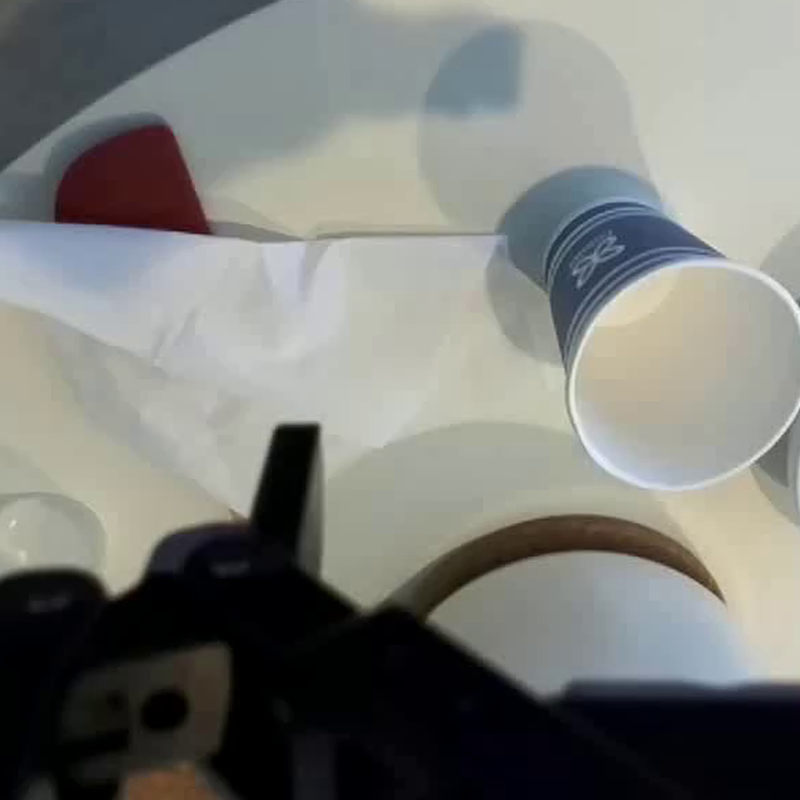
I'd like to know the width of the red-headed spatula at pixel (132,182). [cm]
Somewhere near 5.0 centimeters.
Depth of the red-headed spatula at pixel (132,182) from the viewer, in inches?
Somewhere near 16.1 inches.
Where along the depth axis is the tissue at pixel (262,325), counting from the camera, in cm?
That's 45.5 centimeters.
